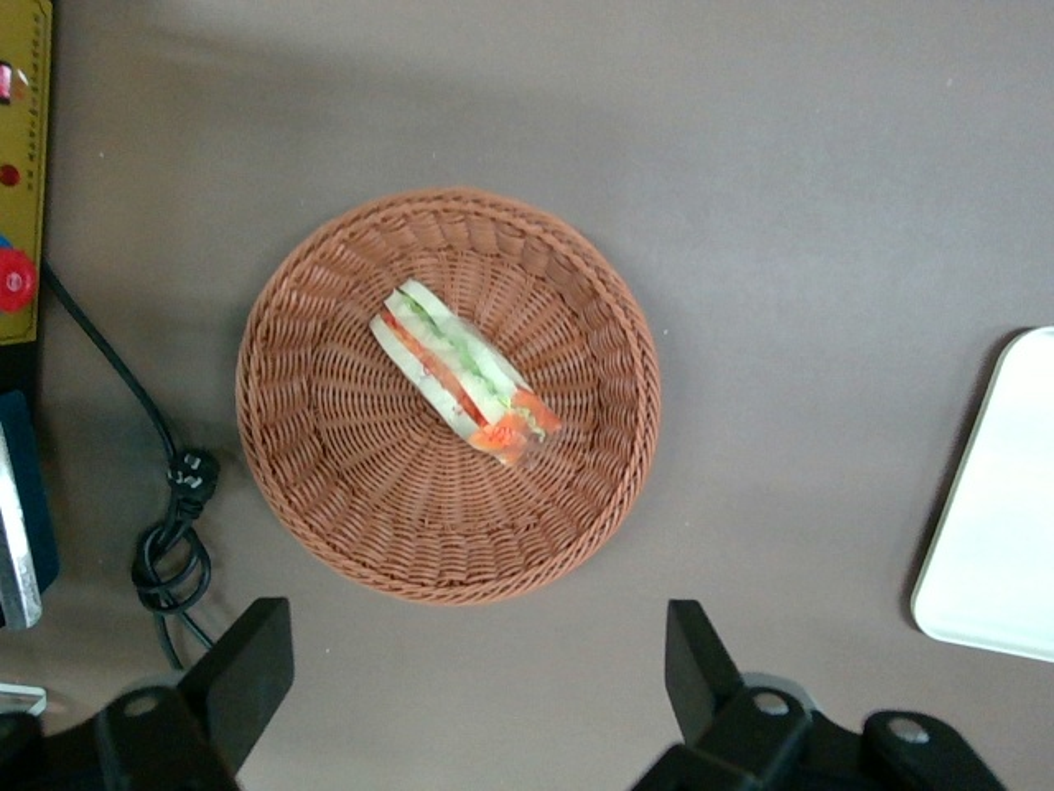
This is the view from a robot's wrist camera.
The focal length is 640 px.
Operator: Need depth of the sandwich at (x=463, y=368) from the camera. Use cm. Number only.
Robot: 38.7
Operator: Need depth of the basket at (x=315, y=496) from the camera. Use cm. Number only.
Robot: 47.5
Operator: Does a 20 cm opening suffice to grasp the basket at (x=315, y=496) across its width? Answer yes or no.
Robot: No
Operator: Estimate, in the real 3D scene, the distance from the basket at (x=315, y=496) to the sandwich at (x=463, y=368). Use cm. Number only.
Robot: 17.5
